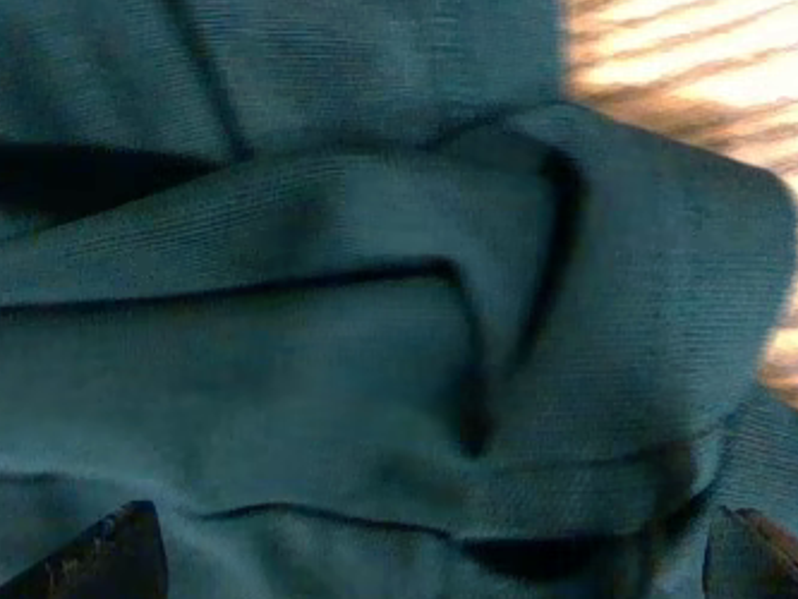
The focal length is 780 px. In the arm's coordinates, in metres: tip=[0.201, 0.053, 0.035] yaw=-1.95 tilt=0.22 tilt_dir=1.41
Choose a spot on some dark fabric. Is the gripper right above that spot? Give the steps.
Dark fabric: pixel (180, 233)
Where the gripper would land: (491, 401)
Gap right in the picture ≈ -0.048 m
Gap up in the picture ≈ 0.023 m
Picture right, in the arm's axes = (cos(yaw), sin(yaw)) = (cos(-1.95), sin(-1.95)) = (-0.370, -0.929)
Picture up, in the arm's axes = (-sin(yaw), cos(yaw)) = (0.929, -0.370)
Move = gap right × picture right + gap up × picture up = -0.048 × (-0.370, -0.929) + 0.023 × (0.929, -0.370) = (0.039, 0.036) m
Target = tip + move = (0.201, 0.053) + (0.039, 0.036) = (0.240, 0.089) m
Length of the move = √(0.039² + 0.036²) = 0.053 m
Lined up (within 0.02 m)? 0.053 ≥ 0.02, so no
